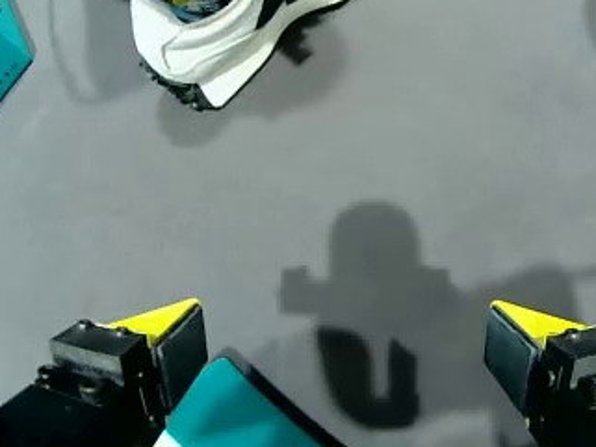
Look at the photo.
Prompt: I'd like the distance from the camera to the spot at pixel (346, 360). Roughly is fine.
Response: 30 centimeters

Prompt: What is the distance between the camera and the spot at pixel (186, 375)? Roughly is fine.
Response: 10 centimeters

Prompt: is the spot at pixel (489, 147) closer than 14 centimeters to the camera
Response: no

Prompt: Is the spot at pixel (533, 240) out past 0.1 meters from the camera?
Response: yes

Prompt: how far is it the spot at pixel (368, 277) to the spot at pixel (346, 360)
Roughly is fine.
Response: 7 centimeters

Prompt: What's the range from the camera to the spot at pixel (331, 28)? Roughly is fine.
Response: 33 centimeters

